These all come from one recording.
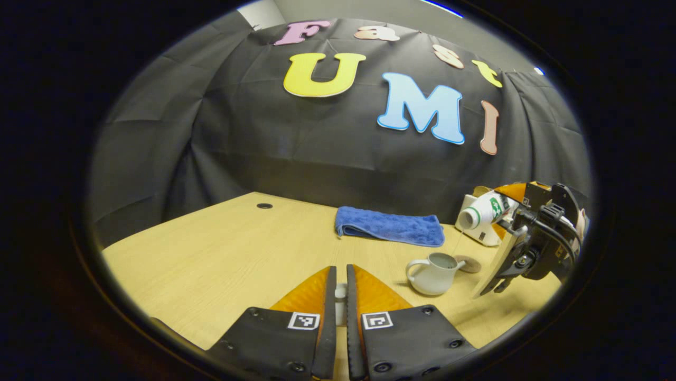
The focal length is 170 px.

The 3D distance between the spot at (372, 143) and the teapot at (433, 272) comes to 58.6 cm.
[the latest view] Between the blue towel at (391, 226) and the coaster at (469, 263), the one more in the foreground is the coaster.
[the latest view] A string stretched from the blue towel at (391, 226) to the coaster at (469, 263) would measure 29.3 cm.
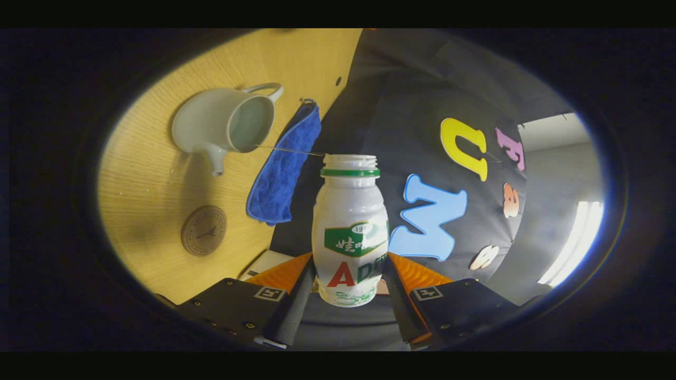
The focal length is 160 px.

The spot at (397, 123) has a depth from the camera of 49.3 cm.
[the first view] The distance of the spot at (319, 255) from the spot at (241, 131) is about 69.9 cm.
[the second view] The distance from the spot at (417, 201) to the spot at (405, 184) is 8.2 cm.
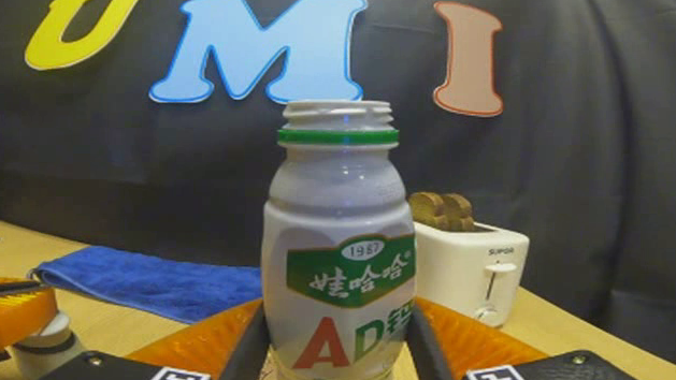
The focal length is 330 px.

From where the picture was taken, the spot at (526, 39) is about 52.1 cm away.
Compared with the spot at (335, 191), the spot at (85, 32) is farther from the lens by 32.9 cm.
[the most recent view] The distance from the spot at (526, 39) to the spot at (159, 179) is 79.3 cm.
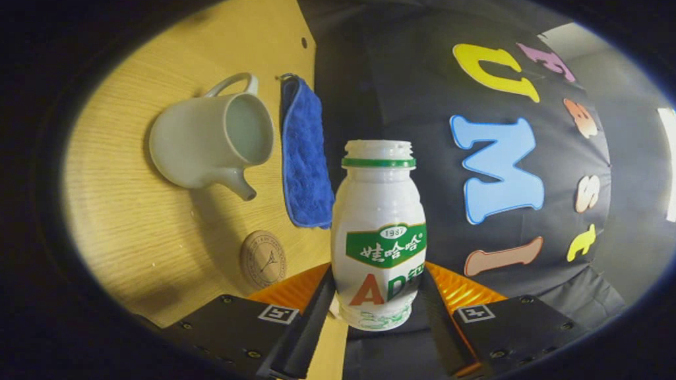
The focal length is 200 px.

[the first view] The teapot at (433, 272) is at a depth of 22.7 cm.
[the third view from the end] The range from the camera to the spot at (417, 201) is 49.7 cm.
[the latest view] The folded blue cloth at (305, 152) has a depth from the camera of 34.7 cm.
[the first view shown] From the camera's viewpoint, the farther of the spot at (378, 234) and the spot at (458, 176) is the spot at (458, 176).
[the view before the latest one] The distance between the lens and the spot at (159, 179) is 49.7 cm.
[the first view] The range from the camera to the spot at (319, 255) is 35.5 cm.
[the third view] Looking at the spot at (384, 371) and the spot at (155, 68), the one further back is the spot at (155, 68).
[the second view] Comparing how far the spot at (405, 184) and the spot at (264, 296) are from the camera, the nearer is the spot at (264, 296).
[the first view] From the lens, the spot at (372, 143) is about 66.9 cm away.
